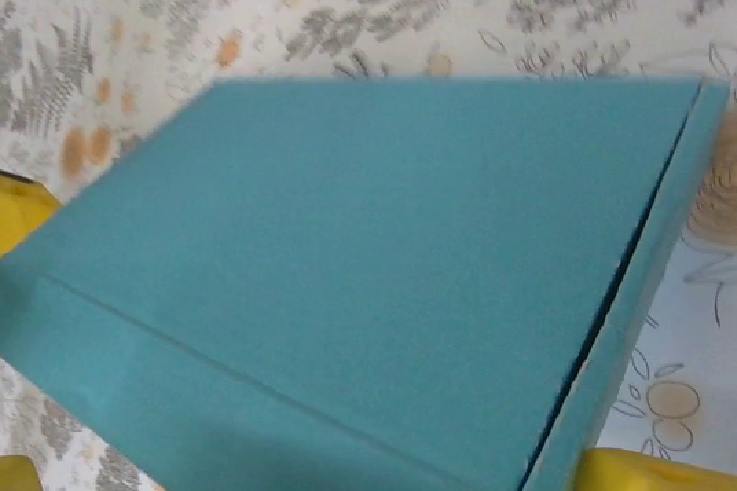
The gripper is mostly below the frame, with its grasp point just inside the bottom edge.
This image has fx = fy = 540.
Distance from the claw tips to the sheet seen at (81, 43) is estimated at 424 millimetres.
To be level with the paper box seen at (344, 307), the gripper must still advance 33 millimetres.
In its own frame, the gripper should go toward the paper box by 8 millimetres right and 16 millimetres up.
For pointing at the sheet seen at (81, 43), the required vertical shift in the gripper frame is up.
